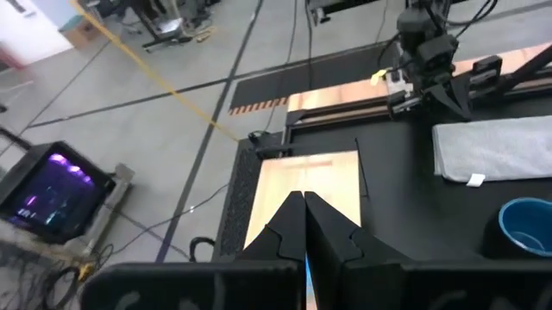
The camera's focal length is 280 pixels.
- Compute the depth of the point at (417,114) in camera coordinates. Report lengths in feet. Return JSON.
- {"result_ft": 2.3}
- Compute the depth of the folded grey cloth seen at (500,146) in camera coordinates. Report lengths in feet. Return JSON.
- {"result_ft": 1.9}
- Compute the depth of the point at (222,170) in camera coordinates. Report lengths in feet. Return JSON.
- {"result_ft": 6.9}
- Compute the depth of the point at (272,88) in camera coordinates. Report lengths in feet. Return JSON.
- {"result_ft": 8.5}
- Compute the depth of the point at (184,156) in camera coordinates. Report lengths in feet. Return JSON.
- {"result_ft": 7.9}
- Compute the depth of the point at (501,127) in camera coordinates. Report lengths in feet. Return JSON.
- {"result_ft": 1.9}
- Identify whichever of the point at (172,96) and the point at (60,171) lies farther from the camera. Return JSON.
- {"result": "point at (172,96)"}
